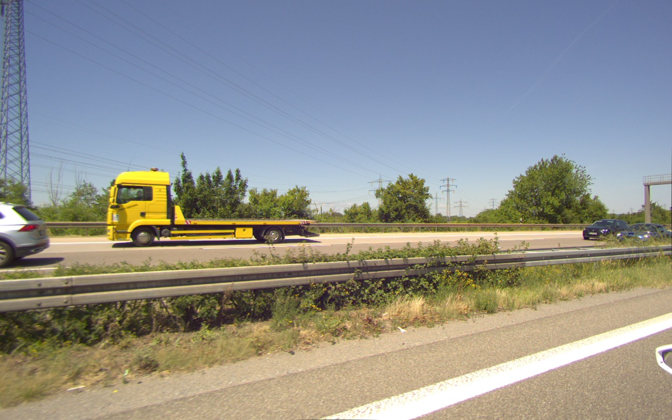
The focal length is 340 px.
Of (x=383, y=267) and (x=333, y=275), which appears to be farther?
(x=383, y=267)

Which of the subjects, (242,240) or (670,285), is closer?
(670,285)

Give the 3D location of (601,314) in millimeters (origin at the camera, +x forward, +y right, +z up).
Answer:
(5250, 4013, -1488)

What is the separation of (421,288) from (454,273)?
933mm

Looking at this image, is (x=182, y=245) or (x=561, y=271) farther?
(x=182, y=245)

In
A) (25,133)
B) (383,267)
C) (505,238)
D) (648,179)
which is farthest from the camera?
(648,179)

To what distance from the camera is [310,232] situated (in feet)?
58.7

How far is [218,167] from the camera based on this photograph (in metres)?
26.9

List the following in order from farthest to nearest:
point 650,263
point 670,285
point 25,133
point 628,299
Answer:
1. point 25,133
2. point 650,263
3. point 670,285
4. point 628,299

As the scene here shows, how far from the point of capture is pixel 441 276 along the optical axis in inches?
247

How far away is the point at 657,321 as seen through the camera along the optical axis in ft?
16.3

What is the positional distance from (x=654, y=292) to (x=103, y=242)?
13.4 meters

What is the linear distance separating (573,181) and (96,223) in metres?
57.5

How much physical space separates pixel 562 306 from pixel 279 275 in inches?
185

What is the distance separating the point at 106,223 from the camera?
9.90m

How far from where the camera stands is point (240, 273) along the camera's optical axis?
4.64 meters

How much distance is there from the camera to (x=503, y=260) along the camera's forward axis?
730 centimetres

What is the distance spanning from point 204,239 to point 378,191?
70.2 feet

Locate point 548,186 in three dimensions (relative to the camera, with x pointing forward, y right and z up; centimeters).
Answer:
(4578, 2790, 339)

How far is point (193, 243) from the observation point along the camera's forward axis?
15.0 m

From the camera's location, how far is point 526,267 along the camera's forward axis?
8.14 metres

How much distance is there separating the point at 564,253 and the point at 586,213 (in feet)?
172

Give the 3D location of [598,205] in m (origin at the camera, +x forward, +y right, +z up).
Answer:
(51.13, 38.54, 0.99)
